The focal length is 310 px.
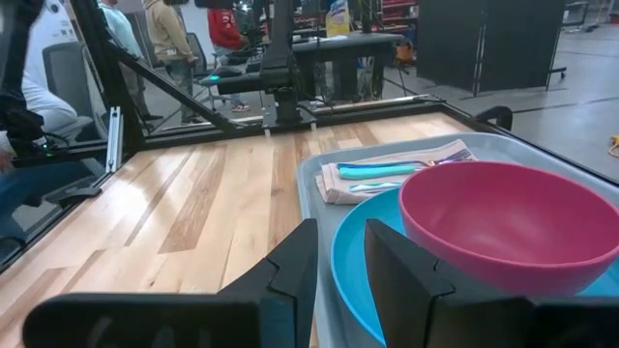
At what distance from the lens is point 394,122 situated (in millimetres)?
717

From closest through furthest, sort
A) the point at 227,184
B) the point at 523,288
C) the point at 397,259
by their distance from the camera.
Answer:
the point at 397,259 < the point at 523,288 < the point at 227,184

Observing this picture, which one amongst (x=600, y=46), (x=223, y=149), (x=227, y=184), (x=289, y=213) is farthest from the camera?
(x=600, y=46)

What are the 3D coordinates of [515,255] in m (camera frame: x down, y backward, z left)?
(0.072, -0.284, -0.187)

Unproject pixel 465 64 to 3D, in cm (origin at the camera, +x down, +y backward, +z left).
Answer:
(-138.5, -385.5, -191.9)

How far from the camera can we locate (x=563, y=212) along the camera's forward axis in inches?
10.27

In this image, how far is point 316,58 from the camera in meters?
1.181

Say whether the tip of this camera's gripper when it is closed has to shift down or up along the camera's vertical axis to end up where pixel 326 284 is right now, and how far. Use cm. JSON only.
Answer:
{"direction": "down", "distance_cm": 7.9}

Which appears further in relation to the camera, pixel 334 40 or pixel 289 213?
pixel 334 40

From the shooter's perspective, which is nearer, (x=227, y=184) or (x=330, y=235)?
(x=330, y=235)

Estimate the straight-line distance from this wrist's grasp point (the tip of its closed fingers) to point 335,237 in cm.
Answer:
19.9

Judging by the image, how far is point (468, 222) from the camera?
31.2cm

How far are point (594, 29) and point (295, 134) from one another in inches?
268.24

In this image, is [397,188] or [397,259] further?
[397,188]

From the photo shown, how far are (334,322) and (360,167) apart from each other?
11.18 inches

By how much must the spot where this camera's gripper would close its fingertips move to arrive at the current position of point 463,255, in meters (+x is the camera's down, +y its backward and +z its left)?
(0.033, -0.095, -0.090)

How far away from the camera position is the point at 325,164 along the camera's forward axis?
1.688ft

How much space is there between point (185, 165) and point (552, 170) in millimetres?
608

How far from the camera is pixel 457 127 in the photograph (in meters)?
0.649

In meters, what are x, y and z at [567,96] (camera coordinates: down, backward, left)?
(-0.914, -3.538, -2.924)

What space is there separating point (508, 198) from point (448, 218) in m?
0.058

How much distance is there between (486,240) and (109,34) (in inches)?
29.27

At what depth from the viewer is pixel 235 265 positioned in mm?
341

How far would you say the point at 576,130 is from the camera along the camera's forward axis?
271.2cm

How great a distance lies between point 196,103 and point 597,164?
8.891 feet

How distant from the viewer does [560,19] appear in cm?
352.7

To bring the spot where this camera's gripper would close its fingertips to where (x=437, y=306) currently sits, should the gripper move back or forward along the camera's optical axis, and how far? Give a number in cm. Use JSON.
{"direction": "back", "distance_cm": 5.2}
